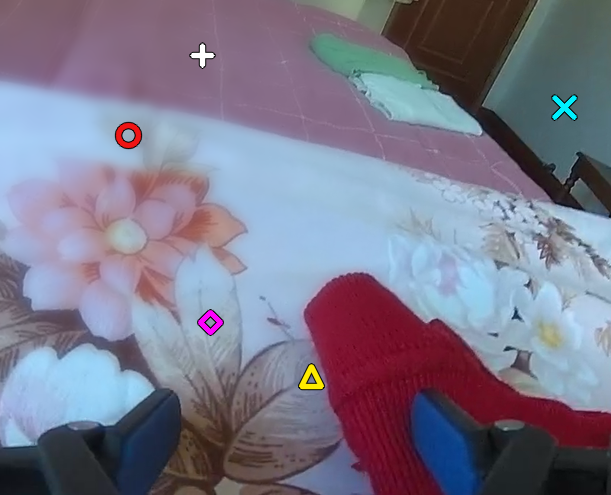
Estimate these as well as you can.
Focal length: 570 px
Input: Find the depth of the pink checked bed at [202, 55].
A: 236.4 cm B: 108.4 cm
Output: B: 108.4 cm
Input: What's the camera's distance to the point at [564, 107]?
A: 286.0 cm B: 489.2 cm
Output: A: 286.0 cm
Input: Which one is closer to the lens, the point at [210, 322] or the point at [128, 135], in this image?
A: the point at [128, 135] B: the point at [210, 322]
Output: B: the point at [210, 322]
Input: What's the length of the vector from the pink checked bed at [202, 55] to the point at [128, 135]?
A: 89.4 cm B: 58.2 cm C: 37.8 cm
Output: A: 89.4 cm
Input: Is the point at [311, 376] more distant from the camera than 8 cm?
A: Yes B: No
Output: A: Yes
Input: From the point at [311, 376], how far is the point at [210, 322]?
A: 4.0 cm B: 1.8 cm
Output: A: 4.0 cm
